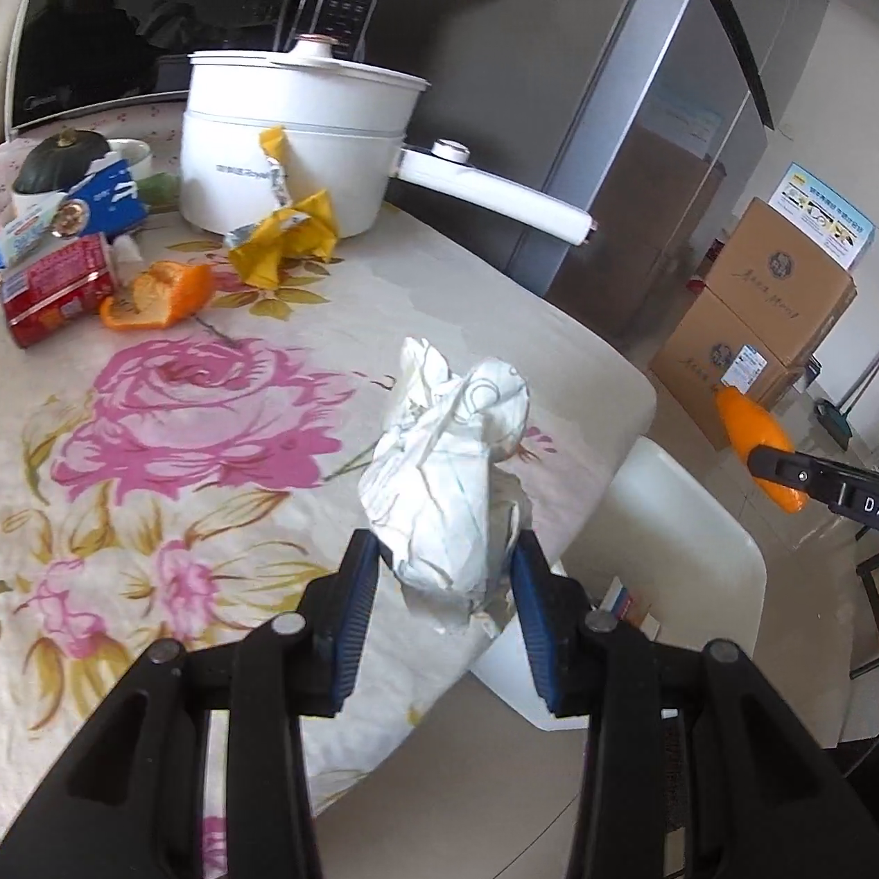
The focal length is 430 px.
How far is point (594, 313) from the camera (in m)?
0.720
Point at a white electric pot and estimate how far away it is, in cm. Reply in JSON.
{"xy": [343, 114], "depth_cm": 25.3}
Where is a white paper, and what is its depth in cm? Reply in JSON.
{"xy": [447, 514], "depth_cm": 10.3}
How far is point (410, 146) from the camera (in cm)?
34.5
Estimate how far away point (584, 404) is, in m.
0.313
